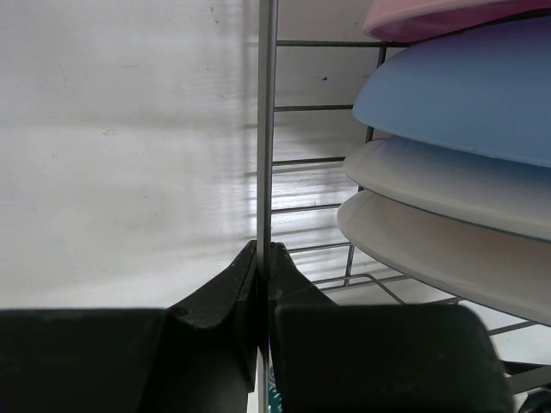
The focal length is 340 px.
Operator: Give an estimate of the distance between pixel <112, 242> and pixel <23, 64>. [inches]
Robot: 4.0
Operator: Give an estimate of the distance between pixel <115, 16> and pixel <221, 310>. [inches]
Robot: 5.7
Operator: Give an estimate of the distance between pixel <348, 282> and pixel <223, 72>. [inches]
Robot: 7.4
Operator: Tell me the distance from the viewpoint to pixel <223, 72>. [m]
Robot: 0.173
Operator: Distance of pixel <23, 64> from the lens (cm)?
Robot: 14.9
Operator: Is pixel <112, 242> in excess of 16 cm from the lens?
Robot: Yes.
